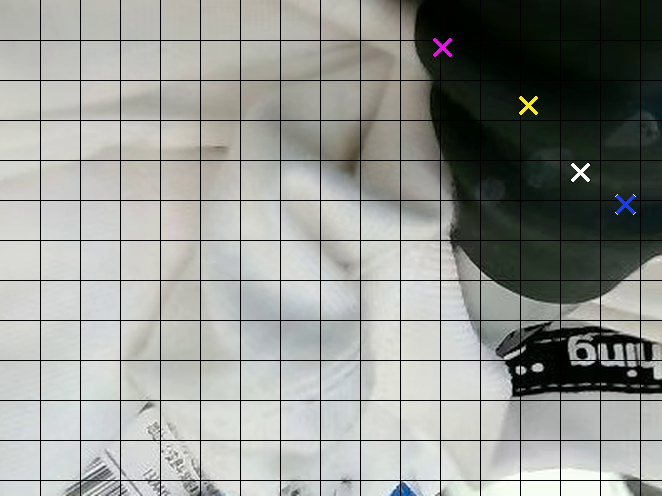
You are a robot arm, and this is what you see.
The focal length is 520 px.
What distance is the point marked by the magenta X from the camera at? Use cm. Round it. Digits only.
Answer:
8
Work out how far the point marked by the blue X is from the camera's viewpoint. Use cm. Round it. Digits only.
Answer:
9
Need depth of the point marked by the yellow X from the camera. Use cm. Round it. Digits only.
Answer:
8
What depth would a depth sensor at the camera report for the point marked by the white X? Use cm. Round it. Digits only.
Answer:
8
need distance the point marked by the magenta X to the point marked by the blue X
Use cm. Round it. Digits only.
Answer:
4
